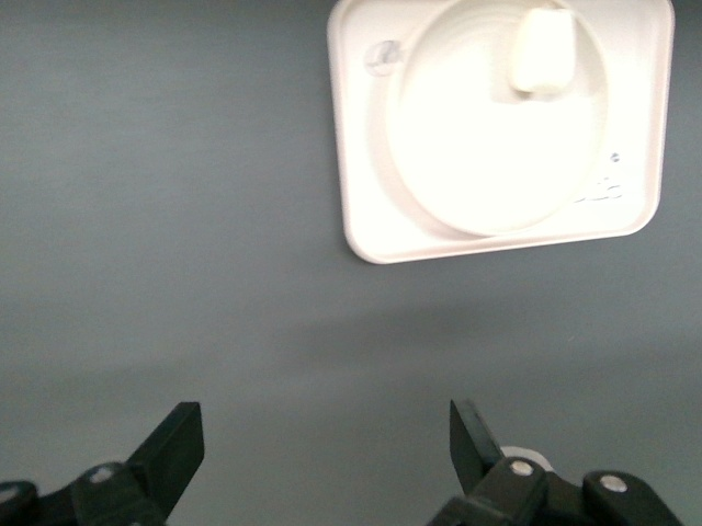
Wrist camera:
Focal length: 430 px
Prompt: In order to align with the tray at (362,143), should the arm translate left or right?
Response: right

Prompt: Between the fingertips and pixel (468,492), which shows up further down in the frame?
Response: pixel (468,492)

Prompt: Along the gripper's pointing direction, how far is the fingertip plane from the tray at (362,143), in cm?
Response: 21.2cm

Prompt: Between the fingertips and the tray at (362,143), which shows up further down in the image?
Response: the fingertips

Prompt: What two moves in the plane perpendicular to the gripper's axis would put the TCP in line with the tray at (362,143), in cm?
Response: right by 1.7cm; up by 15.1cm

